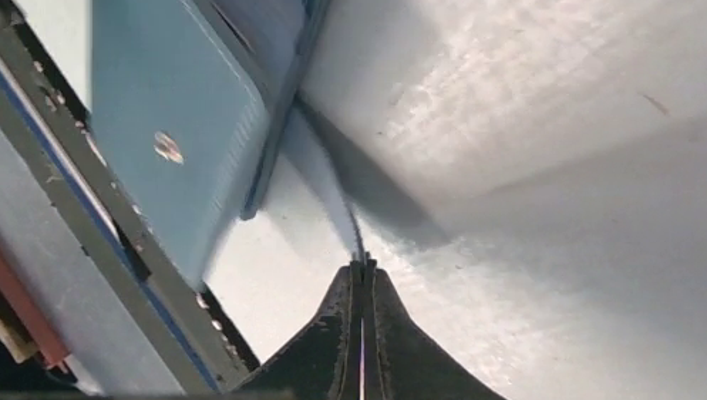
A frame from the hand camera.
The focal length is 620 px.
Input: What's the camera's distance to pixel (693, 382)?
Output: Looks like 4.7 in.
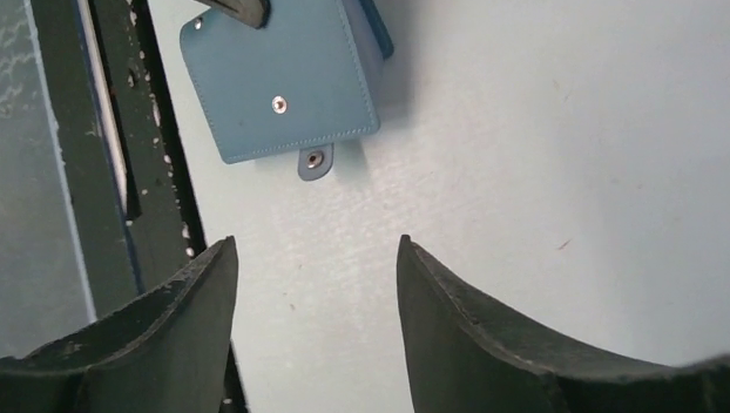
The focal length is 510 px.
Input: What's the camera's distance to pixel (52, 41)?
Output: Looks like 15.6 in.
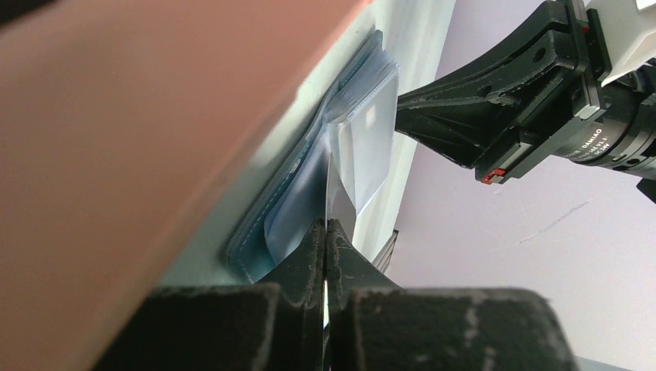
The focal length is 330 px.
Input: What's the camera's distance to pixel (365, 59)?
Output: Looks like 7.0 in.
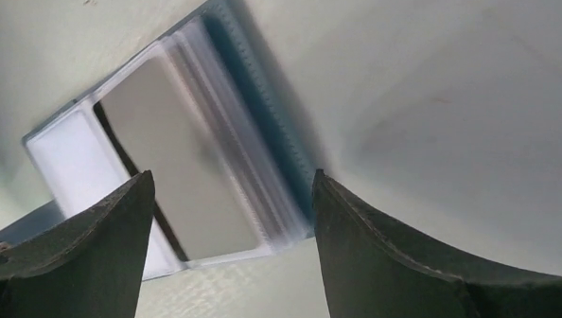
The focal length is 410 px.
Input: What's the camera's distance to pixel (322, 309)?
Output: Looks like 7.6 in.
